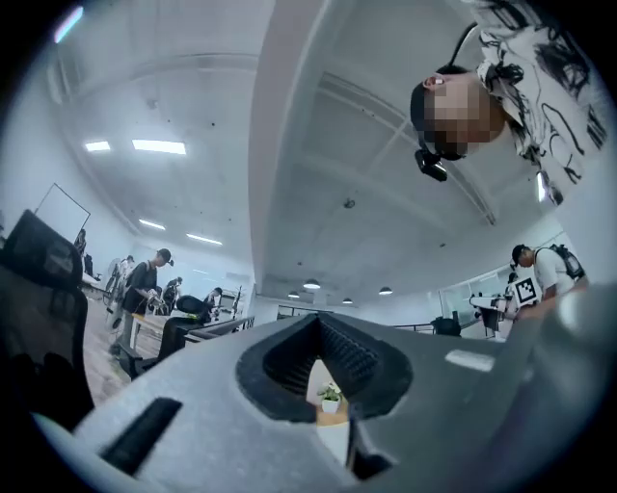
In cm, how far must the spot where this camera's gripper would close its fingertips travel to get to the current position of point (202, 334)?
74.4

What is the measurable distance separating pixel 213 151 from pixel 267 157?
241.3cm

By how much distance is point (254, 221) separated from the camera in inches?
67.26

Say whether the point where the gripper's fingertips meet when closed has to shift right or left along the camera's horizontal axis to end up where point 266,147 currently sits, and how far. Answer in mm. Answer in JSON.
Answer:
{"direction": "left", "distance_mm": 348}

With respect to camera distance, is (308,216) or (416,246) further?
(416,246)

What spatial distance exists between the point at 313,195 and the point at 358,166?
43.07 inches

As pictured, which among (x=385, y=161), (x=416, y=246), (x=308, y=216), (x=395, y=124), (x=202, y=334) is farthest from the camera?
(x=416, y=246)

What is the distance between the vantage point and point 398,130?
1.326m

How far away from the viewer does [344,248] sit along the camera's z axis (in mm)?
4632

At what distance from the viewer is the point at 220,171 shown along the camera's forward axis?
8.815 ft

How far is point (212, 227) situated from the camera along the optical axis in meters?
4.395

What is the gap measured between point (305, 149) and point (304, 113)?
0.599 meters

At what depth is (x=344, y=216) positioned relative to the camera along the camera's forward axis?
346.1 cm

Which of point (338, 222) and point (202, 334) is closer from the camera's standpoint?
point (202, 334)

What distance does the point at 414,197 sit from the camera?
9.102 ft

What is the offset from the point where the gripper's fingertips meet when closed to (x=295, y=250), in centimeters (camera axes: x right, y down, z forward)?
(-65.7, 18.5, 477.1)

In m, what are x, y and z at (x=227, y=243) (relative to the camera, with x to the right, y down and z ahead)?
(-3.234, -0.025, 4.899)

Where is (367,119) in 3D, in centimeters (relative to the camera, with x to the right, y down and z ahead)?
(77.1, -181.1, 166.9)

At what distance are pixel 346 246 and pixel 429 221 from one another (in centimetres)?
249.1

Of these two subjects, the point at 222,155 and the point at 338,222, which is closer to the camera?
the point at 222,155

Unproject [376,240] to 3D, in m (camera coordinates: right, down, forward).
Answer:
(1.839, -0.106, 4.148)

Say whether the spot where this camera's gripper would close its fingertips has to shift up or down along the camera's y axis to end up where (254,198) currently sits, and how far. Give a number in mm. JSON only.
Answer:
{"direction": "up", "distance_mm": 507}

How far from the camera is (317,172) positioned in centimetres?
255.2

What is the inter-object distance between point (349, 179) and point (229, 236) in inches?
173.16

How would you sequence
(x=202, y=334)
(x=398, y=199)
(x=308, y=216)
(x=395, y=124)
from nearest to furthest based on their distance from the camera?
(x=202, y=334)
(x=395, y=124)
(x=398, y=199)
(x=308, y=216)

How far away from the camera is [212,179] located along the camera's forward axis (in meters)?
2.841

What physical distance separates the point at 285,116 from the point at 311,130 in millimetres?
1541
